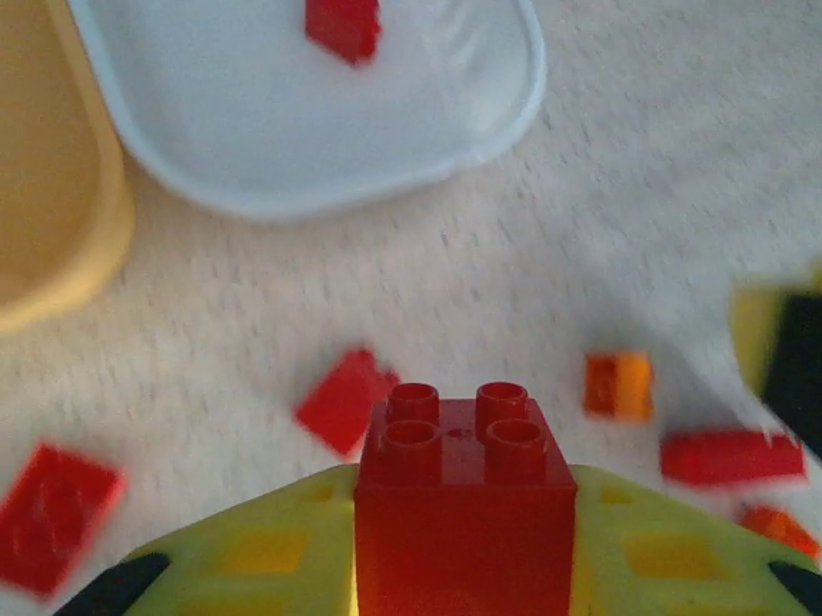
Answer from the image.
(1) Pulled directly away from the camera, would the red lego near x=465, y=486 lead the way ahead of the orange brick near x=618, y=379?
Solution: No
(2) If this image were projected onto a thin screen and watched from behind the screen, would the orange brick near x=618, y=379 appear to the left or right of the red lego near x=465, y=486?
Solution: Left
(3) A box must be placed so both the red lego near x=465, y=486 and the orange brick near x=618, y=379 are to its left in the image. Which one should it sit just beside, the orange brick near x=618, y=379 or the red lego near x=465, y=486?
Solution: The orange brick
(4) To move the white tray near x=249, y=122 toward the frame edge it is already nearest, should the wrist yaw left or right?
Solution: Right
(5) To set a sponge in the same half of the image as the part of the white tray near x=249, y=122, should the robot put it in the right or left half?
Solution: Left
